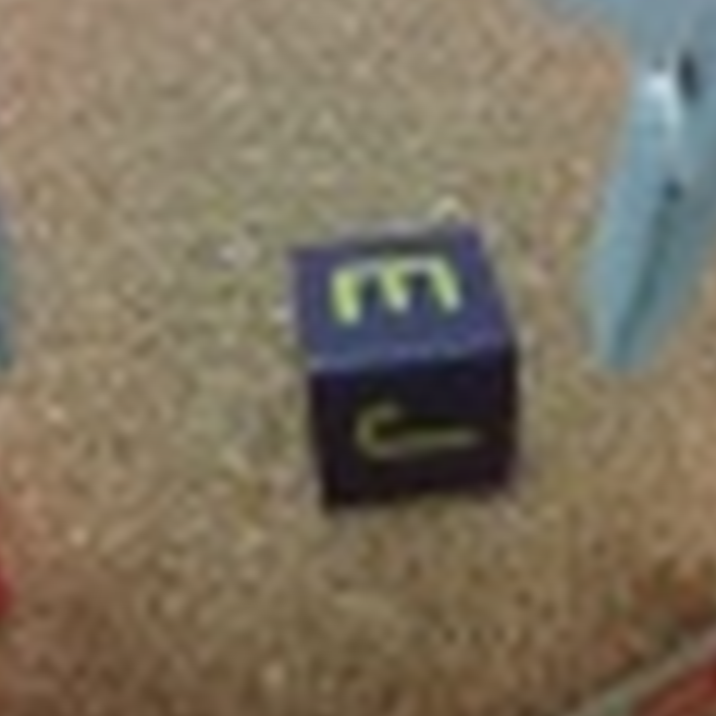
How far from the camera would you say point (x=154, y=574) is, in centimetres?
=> about 23.1 centimetres
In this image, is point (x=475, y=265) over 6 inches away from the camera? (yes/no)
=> yes
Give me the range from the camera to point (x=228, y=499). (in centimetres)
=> about 24.3 centimetres
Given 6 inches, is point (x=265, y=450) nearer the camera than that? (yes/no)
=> no
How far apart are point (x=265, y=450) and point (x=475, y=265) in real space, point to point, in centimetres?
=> about 5.5 centimetres
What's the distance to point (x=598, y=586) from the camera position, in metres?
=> about 0.227 metres
